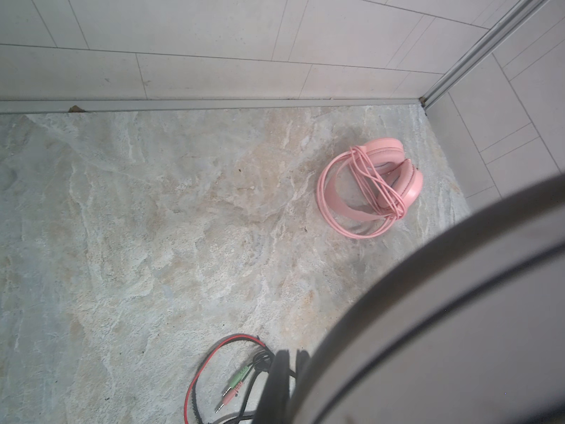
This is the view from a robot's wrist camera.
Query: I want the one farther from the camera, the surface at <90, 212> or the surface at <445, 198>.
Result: the surface at <445, 198>
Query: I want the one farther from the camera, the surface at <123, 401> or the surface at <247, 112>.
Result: the surface at <247, 112>
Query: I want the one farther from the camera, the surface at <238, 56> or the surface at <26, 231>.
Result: the surface at <238, 56>
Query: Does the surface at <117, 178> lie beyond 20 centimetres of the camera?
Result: yes
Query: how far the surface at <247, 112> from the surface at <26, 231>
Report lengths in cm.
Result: 39.7 centimetres
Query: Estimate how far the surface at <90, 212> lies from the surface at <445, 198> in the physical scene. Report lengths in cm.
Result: 77.7 centimetres
